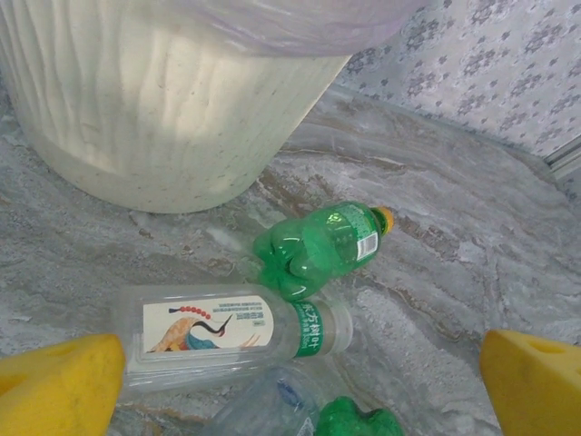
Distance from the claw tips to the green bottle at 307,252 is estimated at 16.9 centimetres.
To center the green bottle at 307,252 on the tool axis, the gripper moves 0.6 centimetres to the right and 6.3 centimetres down.
